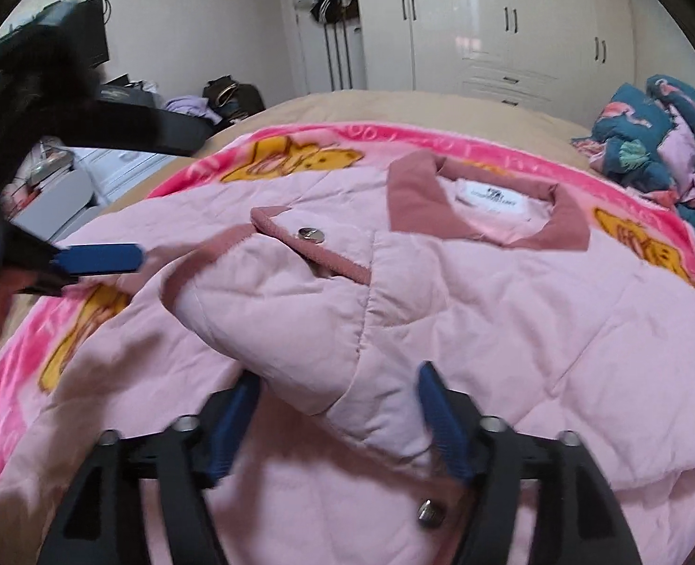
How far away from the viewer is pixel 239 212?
0.282 meters

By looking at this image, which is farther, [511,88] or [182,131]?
[511,88]

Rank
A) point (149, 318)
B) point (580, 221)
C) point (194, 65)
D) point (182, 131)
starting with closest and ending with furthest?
point (182, 131) → point (149, 318) → point (580, 221) → point (194, 65)

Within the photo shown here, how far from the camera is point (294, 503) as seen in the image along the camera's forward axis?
103mm

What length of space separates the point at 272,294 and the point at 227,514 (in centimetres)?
11.0

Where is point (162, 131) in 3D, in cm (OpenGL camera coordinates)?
(-5.7, 4.8, -6.8)

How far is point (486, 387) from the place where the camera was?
10.7 centimetres

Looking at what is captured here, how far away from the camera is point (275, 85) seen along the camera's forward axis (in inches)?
97.63

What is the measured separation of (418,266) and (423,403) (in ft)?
0.229

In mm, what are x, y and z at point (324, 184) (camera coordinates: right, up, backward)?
(-25, 110, -308)

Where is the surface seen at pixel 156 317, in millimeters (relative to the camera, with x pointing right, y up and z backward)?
(-147, -26, -188)

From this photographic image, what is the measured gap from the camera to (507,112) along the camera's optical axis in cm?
92.3

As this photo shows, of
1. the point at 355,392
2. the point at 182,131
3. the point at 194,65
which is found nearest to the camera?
the point at 182,131

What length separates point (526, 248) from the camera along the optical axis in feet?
0.716

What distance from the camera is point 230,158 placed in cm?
45.8

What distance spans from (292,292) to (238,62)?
2.827 metres

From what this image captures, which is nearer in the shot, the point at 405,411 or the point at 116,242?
the point at 405,411

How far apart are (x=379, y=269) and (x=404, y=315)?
0.085 ft

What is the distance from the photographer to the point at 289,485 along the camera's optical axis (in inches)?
4.33

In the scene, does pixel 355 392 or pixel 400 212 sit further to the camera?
pixel 400 212

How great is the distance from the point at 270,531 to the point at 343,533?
33 millimetres

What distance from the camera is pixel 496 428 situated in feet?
0.223

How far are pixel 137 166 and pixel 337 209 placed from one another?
142.9cm
